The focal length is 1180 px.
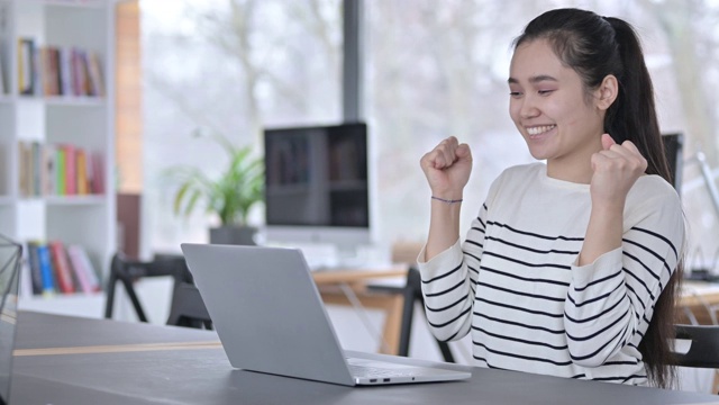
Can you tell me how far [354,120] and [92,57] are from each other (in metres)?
1.13

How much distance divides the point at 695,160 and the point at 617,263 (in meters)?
1.92

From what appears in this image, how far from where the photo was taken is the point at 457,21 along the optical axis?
180 inches

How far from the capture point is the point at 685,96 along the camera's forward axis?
3.97 metres

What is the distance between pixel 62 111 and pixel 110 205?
45 centimetres

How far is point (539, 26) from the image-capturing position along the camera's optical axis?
1.92 m

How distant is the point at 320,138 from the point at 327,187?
0.19 m

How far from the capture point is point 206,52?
5656 millimetres

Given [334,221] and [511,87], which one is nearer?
[511,87]

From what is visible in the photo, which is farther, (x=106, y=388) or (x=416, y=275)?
(x=416, y=275)

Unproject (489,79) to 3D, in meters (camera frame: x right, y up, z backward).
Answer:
(0.49, 0.47, -4.50)

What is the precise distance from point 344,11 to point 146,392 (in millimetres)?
3824

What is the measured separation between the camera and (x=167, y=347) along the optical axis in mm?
1835

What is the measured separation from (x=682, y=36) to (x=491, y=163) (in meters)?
0.91

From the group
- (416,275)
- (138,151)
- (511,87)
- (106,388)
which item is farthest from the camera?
(138,151)

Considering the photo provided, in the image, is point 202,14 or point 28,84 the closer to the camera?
point 28,84

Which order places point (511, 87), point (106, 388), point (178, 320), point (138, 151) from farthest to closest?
point (138, 151) → point (178, 320) → point (511, 87) → point (106, 388)

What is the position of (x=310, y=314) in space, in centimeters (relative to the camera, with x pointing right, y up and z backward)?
(-6, -13, -140)

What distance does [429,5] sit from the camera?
15.3 feet

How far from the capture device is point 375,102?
16.4 feet

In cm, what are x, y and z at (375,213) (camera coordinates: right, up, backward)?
(6, -4, -441)

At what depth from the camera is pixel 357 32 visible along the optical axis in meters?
5.03

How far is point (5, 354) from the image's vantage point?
52.7 inches
